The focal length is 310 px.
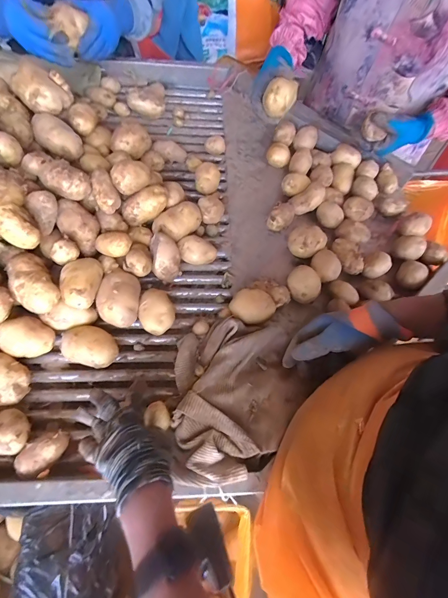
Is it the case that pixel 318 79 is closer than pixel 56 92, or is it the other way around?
pixel 56 92

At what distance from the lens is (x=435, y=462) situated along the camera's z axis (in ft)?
0.689

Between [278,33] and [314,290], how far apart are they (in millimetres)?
619

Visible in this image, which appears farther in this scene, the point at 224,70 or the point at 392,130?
the point at 224,70

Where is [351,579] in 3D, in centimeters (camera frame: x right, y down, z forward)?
(11.5, 25.3, 27.6)

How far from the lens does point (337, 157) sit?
2.517 ft

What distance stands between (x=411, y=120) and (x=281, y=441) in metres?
0.675

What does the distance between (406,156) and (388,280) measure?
424mm

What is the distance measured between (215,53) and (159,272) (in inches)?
91.43

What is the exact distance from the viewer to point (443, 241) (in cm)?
113.1

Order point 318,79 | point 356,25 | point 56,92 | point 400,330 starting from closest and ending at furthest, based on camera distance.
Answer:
point 400,330, point 56,92, point 356,25, point 318,79

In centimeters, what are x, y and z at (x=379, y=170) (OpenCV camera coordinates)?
(39.0, -32.2, 76.8)

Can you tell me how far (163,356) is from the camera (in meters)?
0.534

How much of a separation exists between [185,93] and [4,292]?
0.758 meters

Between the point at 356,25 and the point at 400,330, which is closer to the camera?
the point at 400,330

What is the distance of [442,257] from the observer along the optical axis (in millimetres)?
642

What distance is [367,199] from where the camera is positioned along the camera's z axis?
71.6cm

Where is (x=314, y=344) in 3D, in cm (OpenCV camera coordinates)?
(12.2, 6.1, 41.6)

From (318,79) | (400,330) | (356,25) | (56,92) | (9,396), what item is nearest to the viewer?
(400,330)

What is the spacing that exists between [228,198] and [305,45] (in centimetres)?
41.3

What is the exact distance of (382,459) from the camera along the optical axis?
0.816ft

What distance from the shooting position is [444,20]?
23.86 inches

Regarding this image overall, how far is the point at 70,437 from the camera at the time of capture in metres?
0.465
